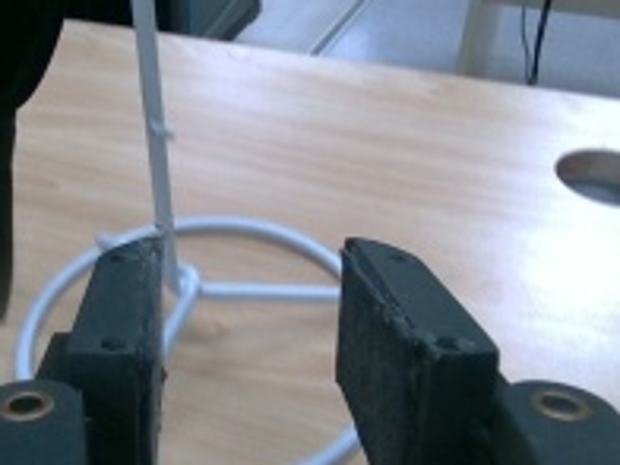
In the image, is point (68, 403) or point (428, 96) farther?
point (428, 96)

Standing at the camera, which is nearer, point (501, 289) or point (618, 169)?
point (501, 289)

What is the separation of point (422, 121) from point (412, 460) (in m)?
0.33

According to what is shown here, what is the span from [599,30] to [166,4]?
4.458ft

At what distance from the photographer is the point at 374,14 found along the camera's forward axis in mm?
2253

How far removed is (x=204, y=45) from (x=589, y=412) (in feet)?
1.39

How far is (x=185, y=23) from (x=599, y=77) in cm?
110.7

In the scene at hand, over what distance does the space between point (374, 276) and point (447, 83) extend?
0.35 m

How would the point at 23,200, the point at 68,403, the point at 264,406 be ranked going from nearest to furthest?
the point at 68,403
the point at 264,406
the point at 23,200

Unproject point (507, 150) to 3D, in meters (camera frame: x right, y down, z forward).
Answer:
(0.098, -0.041, 0.370)

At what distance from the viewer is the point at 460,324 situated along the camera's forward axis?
3.18 inches

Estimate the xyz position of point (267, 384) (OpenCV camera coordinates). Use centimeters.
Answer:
(-1.5, 5.3, 23.9)

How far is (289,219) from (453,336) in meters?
0.24

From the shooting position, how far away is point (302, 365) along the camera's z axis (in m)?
0.25

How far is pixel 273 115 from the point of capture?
1.274ft

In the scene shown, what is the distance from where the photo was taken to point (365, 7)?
228.4 centimetres

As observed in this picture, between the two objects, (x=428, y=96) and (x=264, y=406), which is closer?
(x=264, y=406)

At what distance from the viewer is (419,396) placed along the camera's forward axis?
77 millimetres

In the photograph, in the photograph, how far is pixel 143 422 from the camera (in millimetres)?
73

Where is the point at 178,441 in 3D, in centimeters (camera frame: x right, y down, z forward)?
(-4.3, 6.8, 21.7)

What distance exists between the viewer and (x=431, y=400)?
3.00 inches

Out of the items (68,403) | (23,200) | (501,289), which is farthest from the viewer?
(23,200)

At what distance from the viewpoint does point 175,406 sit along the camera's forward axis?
8.97 inches
